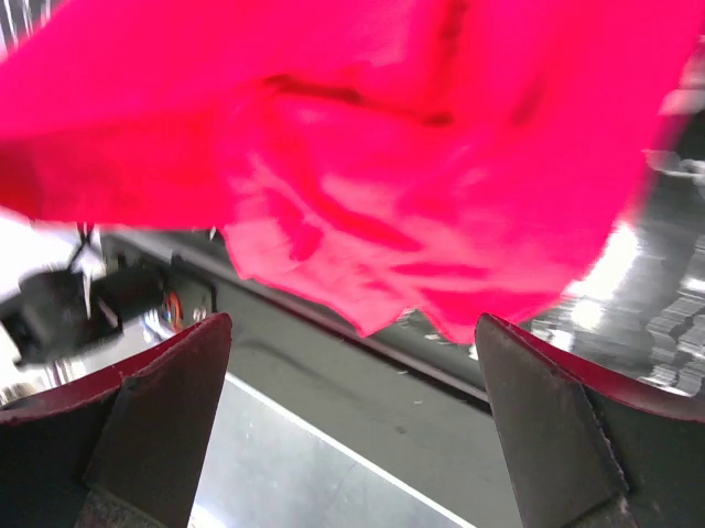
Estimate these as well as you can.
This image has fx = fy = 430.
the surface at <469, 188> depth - 23.0 cm
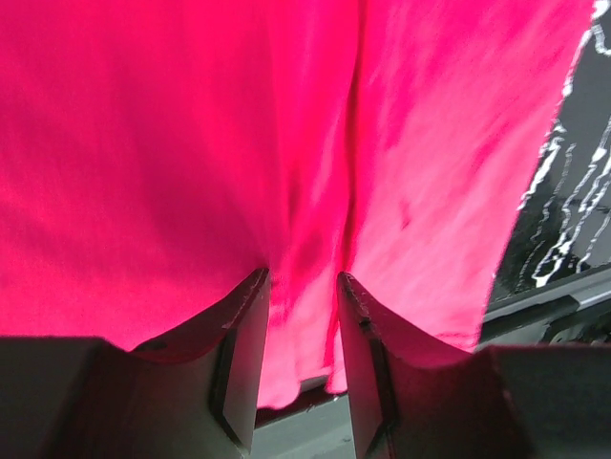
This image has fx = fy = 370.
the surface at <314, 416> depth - 23.7 cm
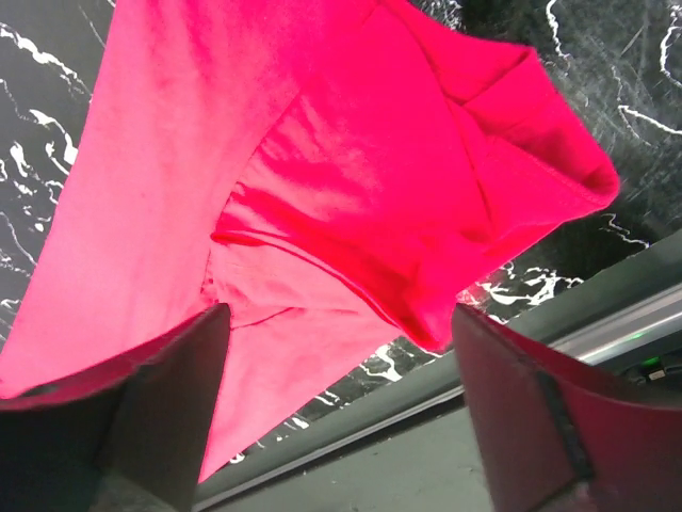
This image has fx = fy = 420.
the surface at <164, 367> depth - 9.7 cm
